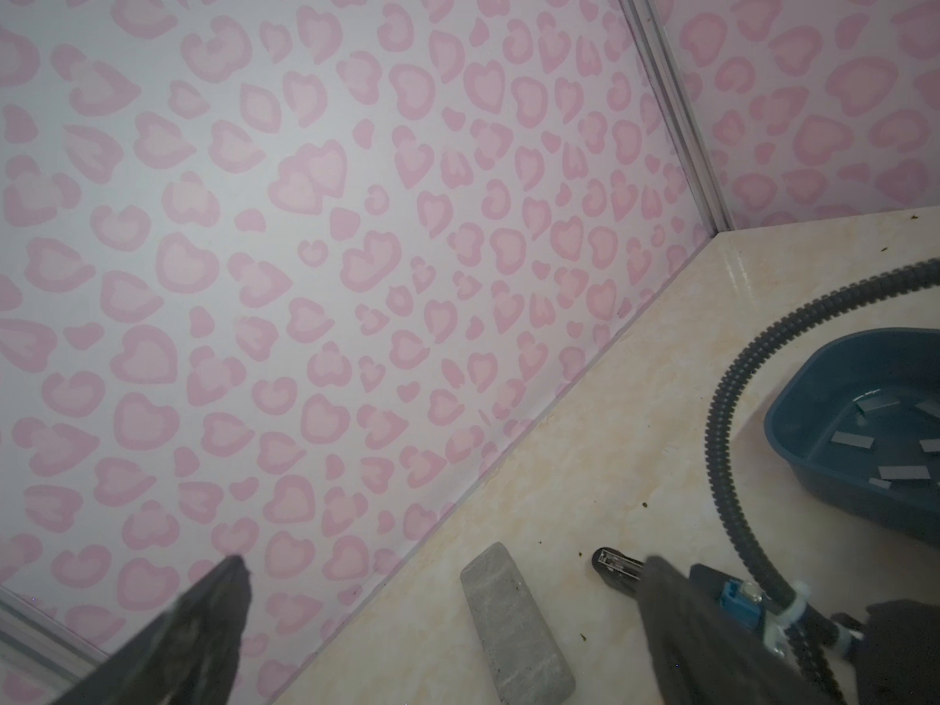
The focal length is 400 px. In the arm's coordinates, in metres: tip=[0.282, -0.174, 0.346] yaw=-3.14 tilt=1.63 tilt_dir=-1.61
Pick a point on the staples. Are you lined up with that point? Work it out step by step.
Staples: pixel (905, 472)
Going straight down, the gripper lands: below the picture
Error right in the picture ≈ 0.243 m
Error up in the picture ≈ 0.192 m
Picture right, in the arm's axes = (cos(yaw), sin(yaw)) = (cos(-3.14), sin(-3.14)) = (-1.000, -0.002)
Picture up, in the arm's axes = (-sin(yaw), cos(yaw)) = (0.002, -1.000)
Move = error right · picture right + error up · picture up = 0.243 · (-1.000, -0.002) + 0.192 · (0.002, -1.000) = (-0.243, -0.192) m
Target = tip + move = (0.282, -0.174) + (-0.243, -0.192) = (0.039, -0.366) m
Distance to move = √((-0.243)² + (-0.192)²) = 0.310 m
Lined up (within 0.02 m)? 0.310 ≥ 0.02, so no
